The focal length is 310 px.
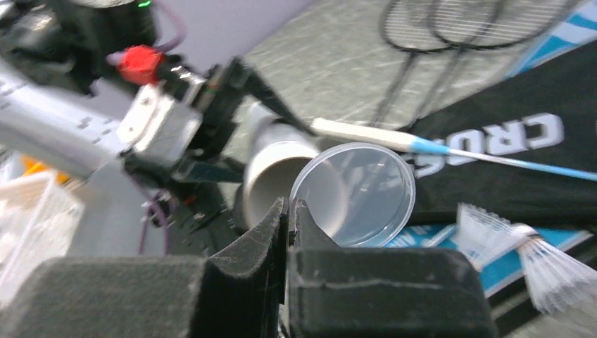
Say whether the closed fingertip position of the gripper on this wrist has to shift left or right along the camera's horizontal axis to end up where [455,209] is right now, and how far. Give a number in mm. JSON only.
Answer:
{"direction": "right", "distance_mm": 183}

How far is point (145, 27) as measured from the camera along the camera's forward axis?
235 millimetres

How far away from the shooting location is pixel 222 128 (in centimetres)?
29.7

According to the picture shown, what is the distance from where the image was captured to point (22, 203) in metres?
0.667

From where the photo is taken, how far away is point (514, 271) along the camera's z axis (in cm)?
31.6

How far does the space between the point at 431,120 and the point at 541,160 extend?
140 mm

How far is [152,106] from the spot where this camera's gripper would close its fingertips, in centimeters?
11.3

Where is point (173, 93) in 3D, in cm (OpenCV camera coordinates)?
(-8.2, -4.7, 19.1)

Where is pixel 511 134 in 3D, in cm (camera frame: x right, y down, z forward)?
(25.8, -4.2, 37.6)

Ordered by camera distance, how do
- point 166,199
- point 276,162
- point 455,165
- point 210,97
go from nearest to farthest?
point 276,162 → point 210,97 → point 455,165 → point 166,199

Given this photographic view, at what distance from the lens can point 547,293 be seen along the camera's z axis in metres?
0.279

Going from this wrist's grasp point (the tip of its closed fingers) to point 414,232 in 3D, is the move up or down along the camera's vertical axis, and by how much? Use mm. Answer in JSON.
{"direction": "down", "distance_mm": 62}

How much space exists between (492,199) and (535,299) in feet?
0.355

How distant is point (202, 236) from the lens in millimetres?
515

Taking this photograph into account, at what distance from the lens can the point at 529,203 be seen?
331 mm

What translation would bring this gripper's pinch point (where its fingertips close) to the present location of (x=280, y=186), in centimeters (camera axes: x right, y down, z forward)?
(-0.9, -0.7, 4.5)

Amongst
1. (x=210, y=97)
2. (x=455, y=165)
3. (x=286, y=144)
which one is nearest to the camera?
(x=286, y=144)

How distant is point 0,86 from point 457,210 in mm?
595

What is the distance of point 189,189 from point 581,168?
556 mm

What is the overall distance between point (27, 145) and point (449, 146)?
2.571 ft

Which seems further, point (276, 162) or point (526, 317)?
point (526, 317)

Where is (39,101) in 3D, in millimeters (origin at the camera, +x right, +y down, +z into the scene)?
(-362, -91, 412)

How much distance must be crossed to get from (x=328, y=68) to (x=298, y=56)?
0.316 feet

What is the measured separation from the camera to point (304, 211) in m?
0.118

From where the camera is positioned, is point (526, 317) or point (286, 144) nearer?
point (286, 144)

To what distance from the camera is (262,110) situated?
1.164 ft

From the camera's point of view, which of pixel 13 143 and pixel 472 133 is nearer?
pixel 472 133
